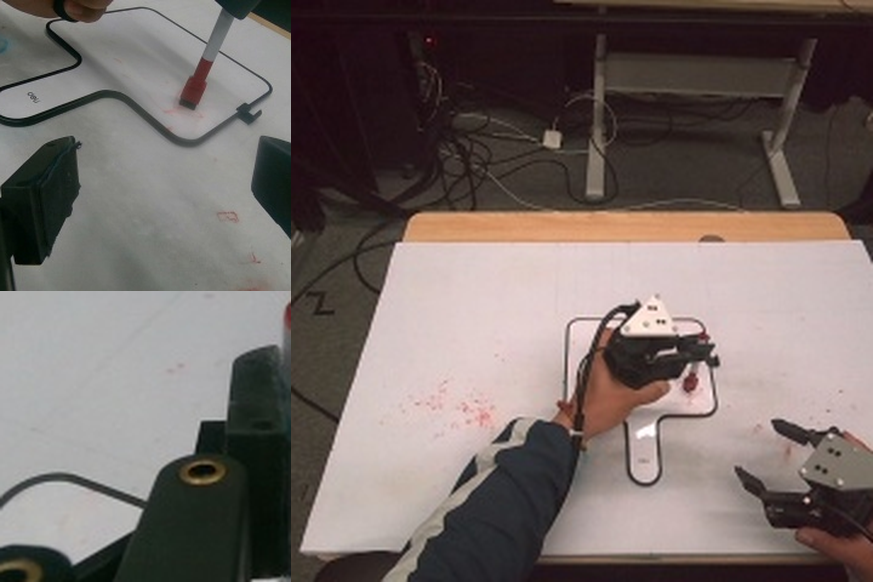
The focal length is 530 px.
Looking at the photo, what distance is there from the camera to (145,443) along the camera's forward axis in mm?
231

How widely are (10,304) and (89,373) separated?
8.2cm

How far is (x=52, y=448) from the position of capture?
0.770ft

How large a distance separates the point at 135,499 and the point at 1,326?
150 millimetres

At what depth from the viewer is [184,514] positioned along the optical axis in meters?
0.069

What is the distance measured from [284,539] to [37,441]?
170 mm

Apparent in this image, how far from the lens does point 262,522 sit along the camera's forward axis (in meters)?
0.082

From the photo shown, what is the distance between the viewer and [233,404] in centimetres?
8.9

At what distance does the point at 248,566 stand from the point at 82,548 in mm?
126

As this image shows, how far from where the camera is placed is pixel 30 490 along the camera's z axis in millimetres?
213

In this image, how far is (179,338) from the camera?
287mm

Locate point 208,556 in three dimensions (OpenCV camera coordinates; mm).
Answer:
(7, 14, 61)

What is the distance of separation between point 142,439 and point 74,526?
52mm

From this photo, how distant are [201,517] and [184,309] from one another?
0.836 feet

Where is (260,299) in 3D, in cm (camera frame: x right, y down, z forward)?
(6.8, -8.2, 31.0)

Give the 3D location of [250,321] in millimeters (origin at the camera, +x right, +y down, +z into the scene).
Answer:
(59, -65, 294)

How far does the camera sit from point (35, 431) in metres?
0.243

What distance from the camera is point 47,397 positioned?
10.19 inches
